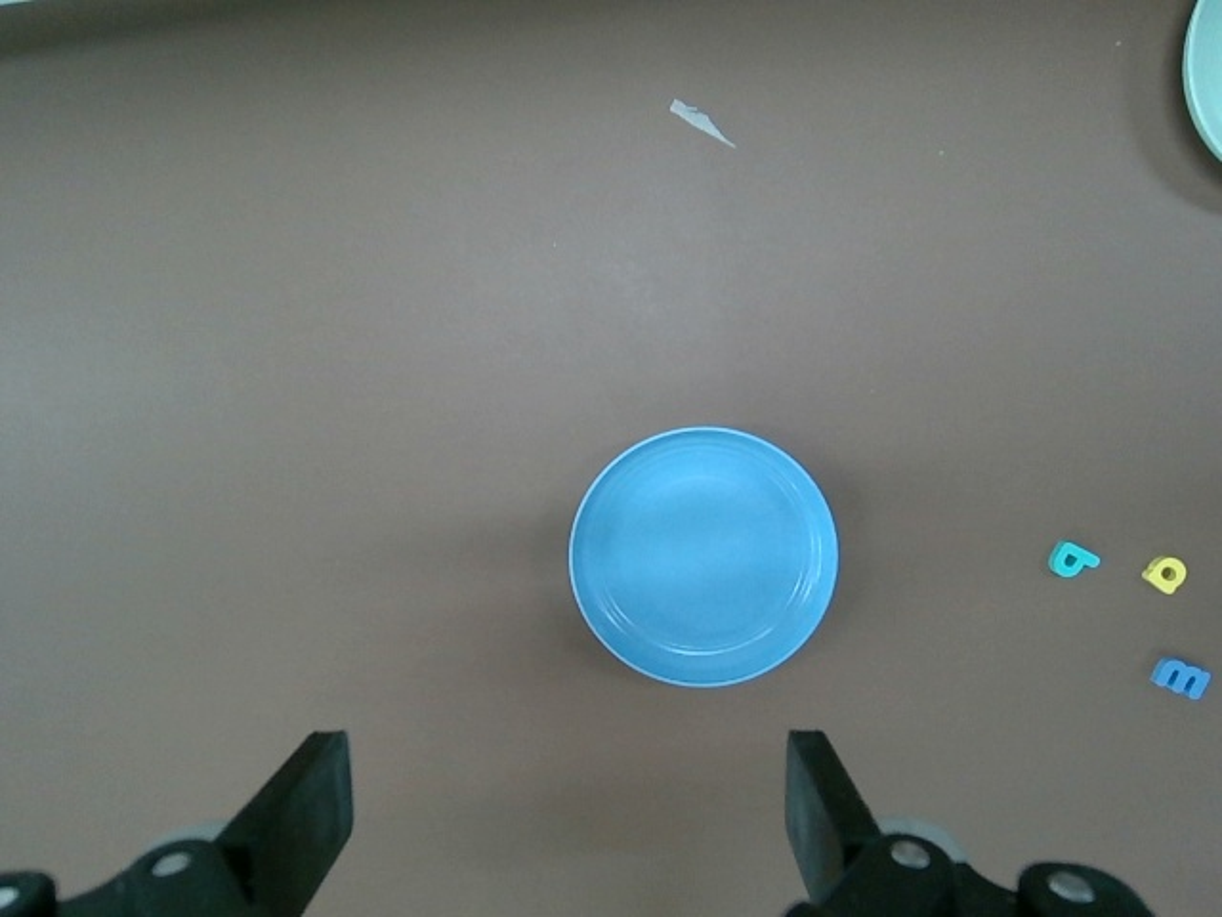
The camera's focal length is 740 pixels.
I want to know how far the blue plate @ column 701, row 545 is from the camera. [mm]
Around 564 mm.
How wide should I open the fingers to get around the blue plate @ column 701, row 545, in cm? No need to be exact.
Around 20 cm.
